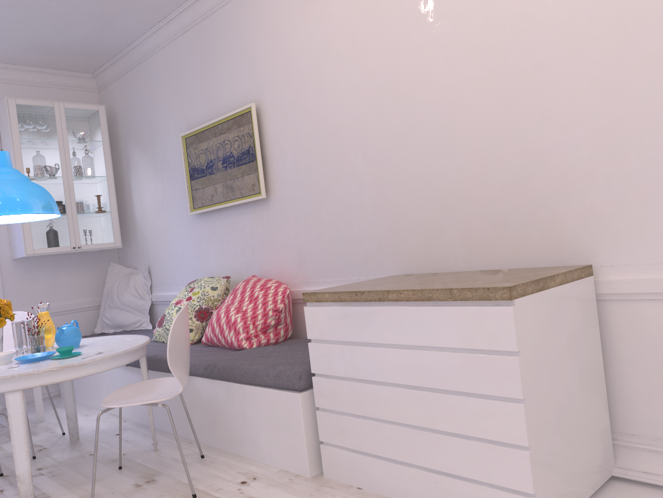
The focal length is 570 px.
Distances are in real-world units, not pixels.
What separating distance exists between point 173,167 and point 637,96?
354cm

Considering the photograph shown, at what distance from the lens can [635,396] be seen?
2273 mm

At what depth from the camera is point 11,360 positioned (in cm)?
300

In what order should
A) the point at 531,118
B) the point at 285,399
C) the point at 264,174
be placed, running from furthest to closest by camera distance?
the point at 264,174
the point at 285,399
the point at 531,118

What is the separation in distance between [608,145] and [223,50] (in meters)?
2.77

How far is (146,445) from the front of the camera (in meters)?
3.37

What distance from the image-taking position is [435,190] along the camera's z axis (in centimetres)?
287

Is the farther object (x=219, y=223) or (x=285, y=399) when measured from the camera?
(x=219, y=223)

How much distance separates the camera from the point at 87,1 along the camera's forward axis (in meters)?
4.03

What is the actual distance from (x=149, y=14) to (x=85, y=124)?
1298 mm

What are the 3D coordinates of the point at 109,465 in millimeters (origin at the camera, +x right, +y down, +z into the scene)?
(-1194, 1166, 3090)

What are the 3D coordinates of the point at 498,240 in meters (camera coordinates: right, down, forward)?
(0.77, -0.04, 2.64)

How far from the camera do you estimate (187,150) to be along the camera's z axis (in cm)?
441

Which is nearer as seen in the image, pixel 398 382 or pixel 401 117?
pixel 398 382

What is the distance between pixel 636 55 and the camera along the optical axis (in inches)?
85.0

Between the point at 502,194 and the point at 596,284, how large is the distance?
1.87ft

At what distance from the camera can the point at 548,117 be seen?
2.42m

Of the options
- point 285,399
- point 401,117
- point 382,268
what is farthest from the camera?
point 382,268

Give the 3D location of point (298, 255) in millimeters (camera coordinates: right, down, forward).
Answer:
(-209, 39, 3672)

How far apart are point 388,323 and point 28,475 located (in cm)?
181

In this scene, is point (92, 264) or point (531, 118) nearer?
point (531, 118)

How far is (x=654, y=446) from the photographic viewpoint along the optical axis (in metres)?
2.23

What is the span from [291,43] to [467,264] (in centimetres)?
179
